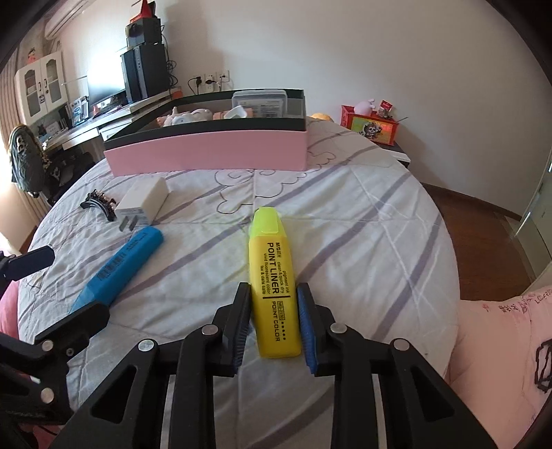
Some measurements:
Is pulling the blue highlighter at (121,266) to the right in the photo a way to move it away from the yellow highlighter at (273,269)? No.
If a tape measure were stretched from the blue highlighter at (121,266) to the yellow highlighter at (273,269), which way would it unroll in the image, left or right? Right.
